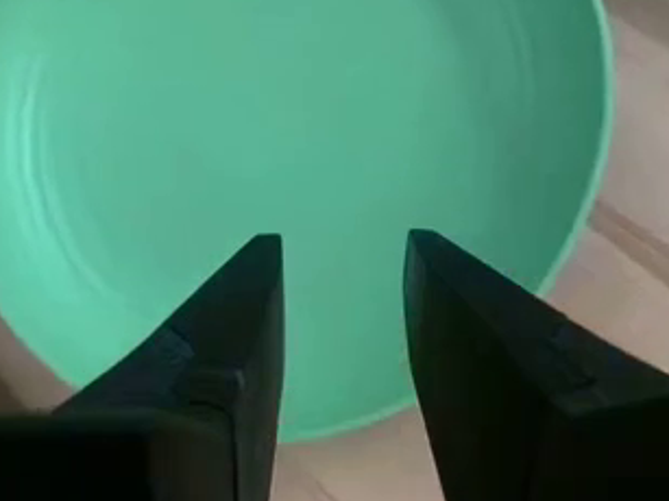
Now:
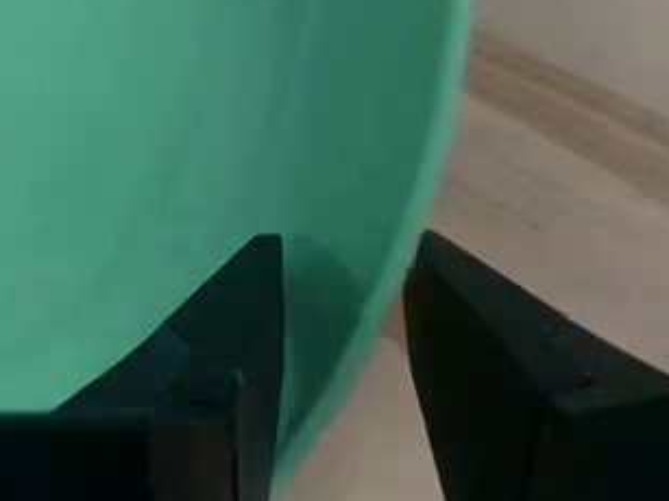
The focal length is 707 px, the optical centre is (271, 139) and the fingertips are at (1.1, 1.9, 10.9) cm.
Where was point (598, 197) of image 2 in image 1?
[649, 288]
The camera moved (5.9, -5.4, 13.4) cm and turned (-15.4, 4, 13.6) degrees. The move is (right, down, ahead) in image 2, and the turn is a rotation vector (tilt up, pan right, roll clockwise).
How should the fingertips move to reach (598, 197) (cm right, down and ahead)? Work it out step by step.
Same point in image 1: (649, 288)
Lens distortion: small
With the camera's turn undone = (649, 288) rotated by (15.4, -4, -13.6) degrees = (588, 12)
Disparity in y = 12 - 197 = -185 px
Pixels from centre = 12 - 139 = -127 px
Depth = (focal length * move down - pixels from centre * move ahead) / disparity = (707 * (-5.4) - (-127) * 13.4) / (-185) = (-3817.8 - (-1701.8)) / (-185) = -2116 / (-185) = 11.4 cm
Right of the camera = (x - centre x) * depth / focal length = (598 - 271) * 11.4 / 707 = 5.3 cm
Down from the camera = (y - centre y) * depth / focal length = (197 - 139) * 11.4 / 707 = 0.9 cm
Offset = (right, down, depth) - fingertips = (5.3, 0.9, 11.4) - (1.1, 1.9, 10.9) = (4.2, -1.0, 0.5) cm
Between the fingers? maybe
